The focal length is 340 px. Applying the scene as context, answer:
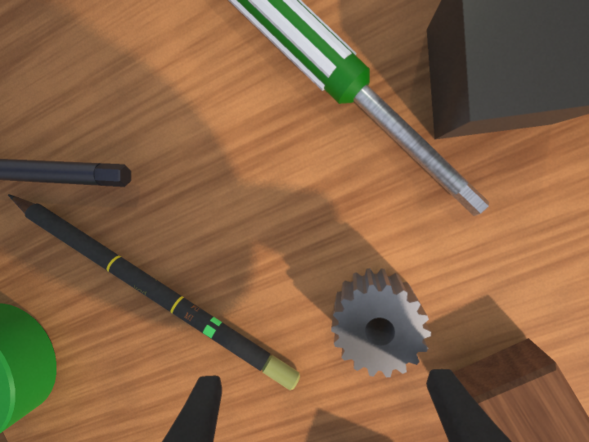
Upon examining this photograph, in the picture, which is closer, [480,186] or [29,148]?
[480,186]

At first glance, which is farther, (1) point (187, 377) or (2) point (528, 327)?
(1) point (187, 377)

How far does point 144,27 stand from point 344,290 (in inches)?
4.95

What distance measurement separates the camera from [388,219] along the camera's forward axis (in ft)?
0.416

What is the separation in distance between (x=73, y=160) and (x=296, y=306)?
0.111 m

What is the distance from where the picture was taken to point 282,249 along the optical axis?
13.5cm

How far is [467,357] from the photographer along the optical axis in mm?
128

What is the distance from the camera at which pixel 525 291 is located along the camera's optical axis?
122 millimetres

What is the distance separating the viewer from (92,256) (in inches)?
5.52

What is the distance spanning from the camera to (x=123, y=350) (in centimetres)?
15.1

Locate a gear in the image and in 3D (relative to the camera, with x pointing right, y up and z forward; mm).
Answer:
(379, 333), at (30, -39, 120)

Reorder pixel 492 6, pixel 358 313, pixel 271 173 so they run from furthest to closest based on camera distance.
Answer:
pixel 271 173
pixel 358 313
pixel 492 6

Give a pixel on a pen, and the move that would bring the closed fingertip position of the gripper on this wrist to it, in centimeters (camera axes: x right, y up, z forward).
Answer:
(160,294), offset (-6.3, 1.8, 3.5)

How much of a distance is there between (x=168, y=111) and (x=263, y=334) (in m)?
0.096

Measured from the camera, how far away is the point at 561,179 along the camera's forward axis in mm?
116

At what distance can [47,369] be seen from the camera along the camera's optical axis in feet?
0.500

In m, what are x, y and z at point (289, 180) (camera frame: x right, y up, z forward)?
(-0.002, 0.015, 0.131)

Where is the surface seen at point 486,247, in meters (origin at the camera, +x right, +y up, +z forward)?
(0.068, -0.009, 0.122)

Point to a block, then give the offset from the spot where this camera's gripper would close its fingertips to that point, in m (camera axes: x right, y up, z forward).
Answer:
(526, 395), offset (0.063, -0.007, 0.004)

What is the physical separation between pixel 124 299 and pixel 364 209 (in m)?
0.108

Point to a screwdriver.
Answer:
[349,83]
